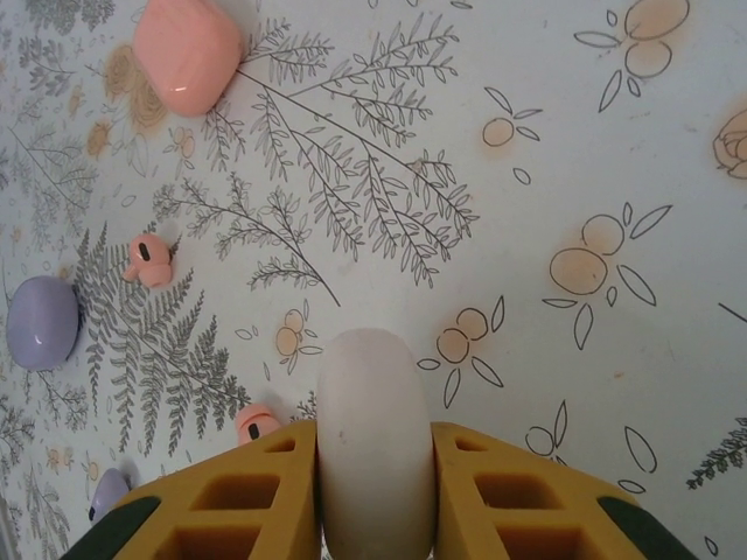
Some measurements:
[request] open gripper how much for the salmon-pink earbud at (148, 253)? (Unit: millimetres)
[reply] 16mm
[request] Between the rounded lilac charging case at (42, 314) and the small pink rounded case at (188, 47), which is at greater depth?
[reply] the rounded lilac charging case
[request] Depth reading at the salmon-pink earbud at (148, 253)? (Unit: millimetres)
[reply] 192mm
